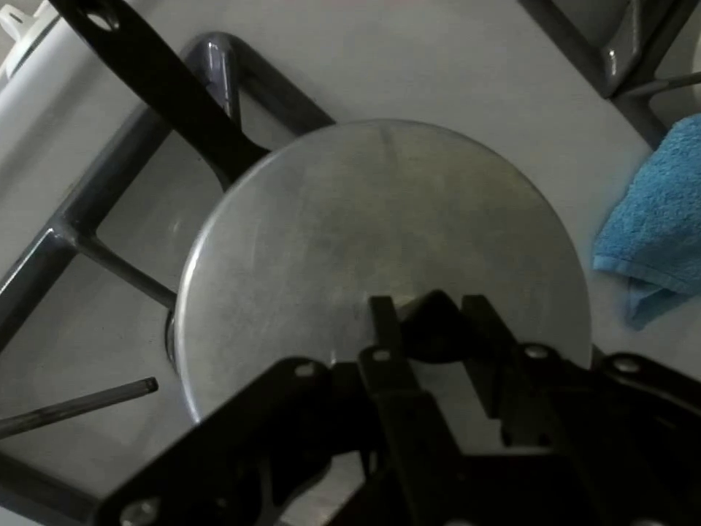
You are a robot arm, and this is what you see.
1. Next: point (82, 155) or the metal lid at pixel (375, 218), which is closer to the camera?
The metal lid at pixel (375, 218)
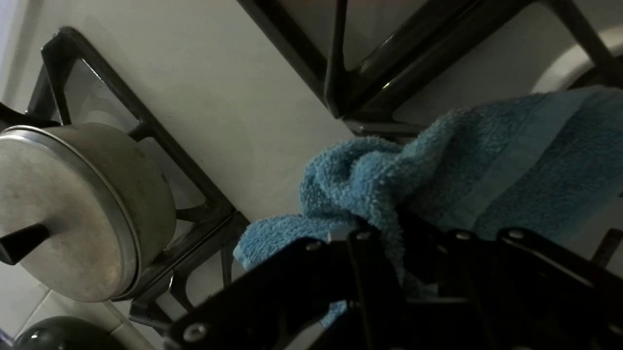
2. Next: the light-blue terry-cloth towel at pixel (486, 155) or the bare enamel strip at pixel (233, 121), which is closer to the camera?
The light-blue terry-cloth towel
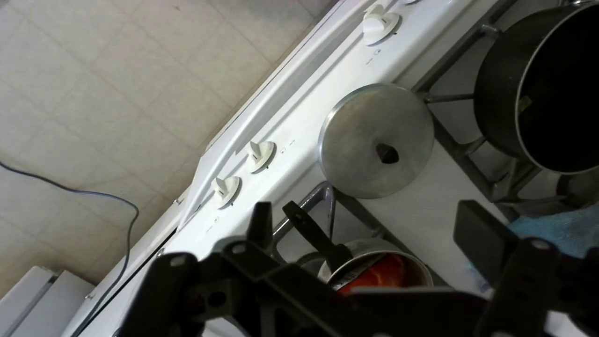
3. Next: the control knobs at pixel (260, 157) or point (171, 58), which is closer to the camera?
The control knobs at pixel (260, 157)
